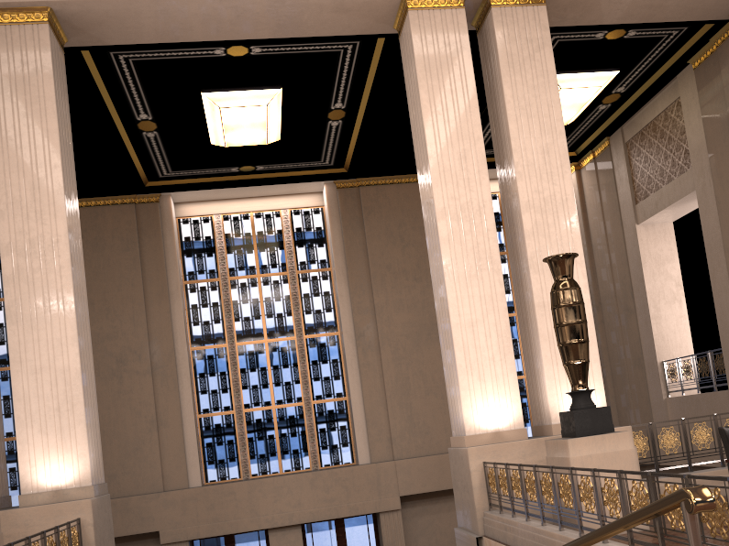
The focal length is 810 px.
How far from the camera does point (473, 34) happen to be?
438 inches

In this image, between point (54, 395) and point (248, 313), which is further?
point (248, 313)

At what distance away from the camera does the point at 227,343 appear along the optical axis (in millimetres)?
16182

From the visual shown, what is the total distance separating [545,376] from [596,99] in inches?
269

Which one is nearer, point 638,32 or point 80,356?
point 80,356

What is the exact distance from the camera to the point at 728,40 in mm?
11717

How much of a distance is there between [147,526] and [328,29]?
917 cm

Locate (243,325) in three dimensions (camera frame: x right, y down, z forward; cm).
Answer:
(-242, 107, 1632)

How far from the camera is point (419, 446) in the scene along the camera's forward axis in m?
15.5

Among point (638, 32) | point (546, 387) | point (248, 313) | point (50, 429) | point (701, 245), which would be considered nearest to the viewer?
point (50, 429)

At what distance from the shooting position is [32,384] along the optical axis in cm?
858

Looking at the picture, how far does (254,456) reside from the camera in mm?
15772

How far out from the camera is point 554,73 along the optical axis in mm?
10051

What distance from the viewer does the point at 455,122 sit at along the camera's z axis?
9.77 meters

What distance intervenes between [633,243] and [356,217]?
5.40m

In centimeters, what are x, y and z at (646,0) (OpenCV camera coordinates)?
(367, -352, 1074)

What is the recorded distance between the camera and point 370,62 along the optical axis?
12.0 m

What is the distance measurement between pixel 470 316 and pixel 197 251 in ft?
28.2

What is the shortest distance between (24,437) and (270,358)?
7.96 meters

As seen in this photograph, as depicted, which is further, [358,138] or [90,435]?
[358,138]

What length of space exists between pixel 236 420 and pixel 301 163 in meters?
5.14

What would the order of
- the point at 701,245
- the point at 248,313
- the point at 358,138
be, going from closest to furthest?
the point at 358,138 < the point at 248,313 < the point at 701,245

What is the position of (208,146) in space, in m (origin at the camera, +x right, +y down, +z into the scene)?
(-2.67, -2.16, 14.38)
